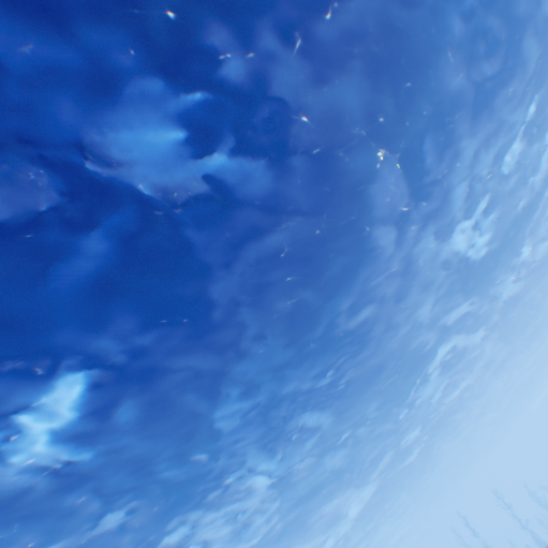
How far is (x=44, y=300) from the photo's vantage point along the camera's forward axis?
21.9ft

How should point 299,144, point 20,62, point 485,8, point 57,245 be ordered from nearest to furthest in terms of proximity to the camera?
point 20,62 → point 57,245 → point 299,144 → point 485,8

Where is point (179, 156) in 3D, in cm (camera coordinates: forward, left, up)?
(666, 175, 222)

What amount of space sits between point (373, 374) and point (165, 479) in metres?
9.75

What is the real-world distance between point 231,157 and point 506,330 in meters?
26.9

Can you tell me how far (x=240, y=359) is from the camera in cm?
1041

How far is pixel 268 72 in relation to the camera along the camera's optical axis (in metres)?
6.76

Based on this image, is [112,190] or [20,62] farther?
[112,190]

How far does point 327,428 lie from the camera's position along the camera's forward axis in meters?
16.2

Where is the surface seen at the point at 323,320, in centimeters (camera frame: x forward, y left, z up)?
(1169, -175, -160)

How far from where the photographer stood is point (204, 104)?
21.2 ft

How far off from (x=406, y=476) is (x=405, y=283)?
26292mm

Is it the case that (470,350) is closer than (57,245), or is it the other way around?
(57,245)

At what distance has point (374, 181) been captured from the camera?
975cm

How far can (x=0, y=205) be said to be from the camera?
565 centimetres

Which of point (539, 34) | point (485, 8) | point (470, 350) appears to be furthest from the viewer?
point (470, 350)

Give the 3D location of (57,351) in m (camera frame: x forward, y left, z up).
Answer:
(7.28, 4.38, -1.59)

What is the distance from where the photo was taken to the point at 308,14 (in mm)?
6619

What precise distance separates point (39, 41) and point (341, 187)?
21.7 ft

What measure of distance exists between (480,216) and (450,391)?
16.4 m

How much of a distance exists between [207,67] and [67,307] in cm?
520

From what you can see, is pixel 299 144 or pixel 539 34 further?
pixel 539 34

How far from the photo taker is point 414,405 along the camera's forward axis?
2178 centimetres
